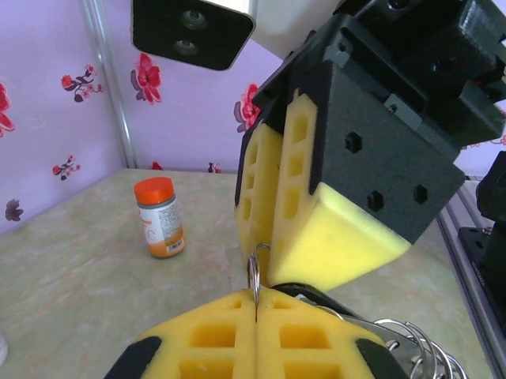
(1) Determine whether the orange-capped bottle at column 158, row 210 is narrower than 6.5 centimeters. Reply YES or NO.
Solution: YES
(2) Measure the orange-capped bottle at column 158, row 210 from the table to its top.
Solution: about 10.8 centimeters
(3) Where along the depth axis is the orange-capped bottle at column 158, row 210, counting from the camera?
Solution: about 41.5 centimeters
